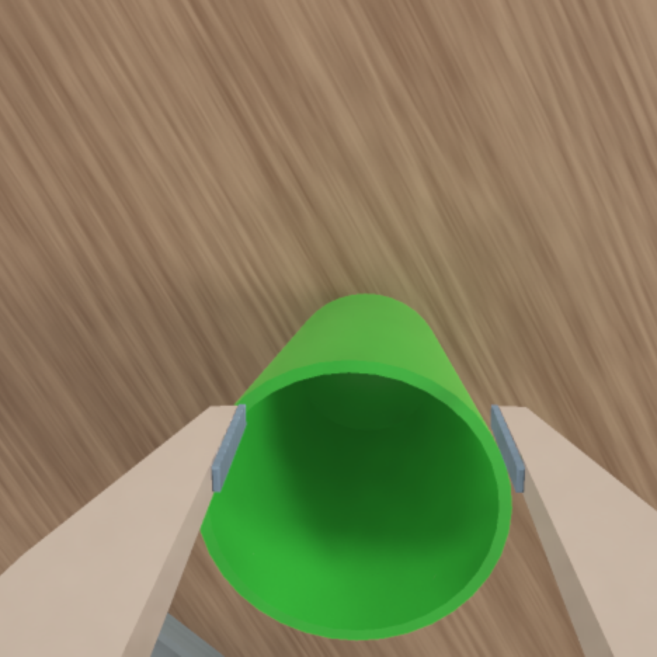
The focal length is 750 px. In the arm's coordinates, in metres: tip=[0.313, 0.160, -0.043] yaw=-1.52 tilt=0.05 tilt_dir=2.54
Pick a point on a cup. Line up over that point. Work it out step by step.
Cup: pixel (360, 480)
Where the gripper would land: (374, 333)
Gap right in the picture ≈ -0.005 m
Gap up in the picture ≈ -0.056 m
Picture right, in the arm's axes = (cos(yaw), sin(yaw)) = (cos(-1.52), sin(-1.52)) = (0.051, -0.999)
Picture up, in the arm's axes = (-sin(yaw), cos(yaw)) = (0.999, 0.051)
Move = gap right × picture right + gap up × picture up = -0.005 × (0.051, -0.999) + (-0.056) × (0.999, 0.051) = (-0.056, 0.002) m
New position = tip + move = (0.313, 0.160) + (-0.056, 0.002) = (0.257, 0.162) m
Distance to move = √((-0.056)² + 0.002²) = 0.056 m
Lined up before moving (within 0.02 m)? 0.056 ≥ 0.02, so no
